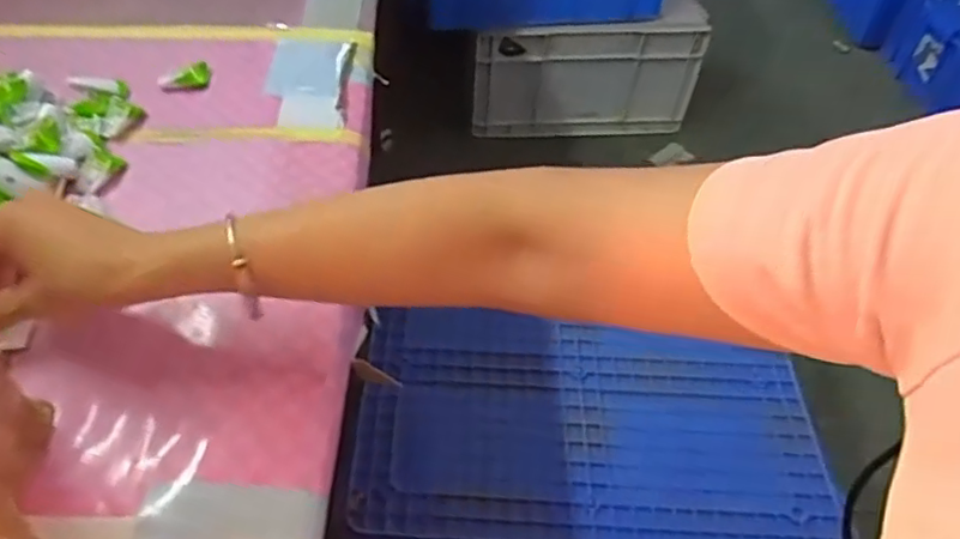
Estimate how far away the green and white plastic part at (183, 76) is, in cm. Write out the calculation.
Endpoints: (161, 89), (212, 70)
Physical size ~ 4.9 cm
Size in pixels = sqrt((212 - 161)**2 + (89 - 70)**2) = 54 px
Focal length ~ 710 px
Distance from the camera = focal length * physical size / size in pixels = 710 * 4.9 / 54 = 64.4 cm
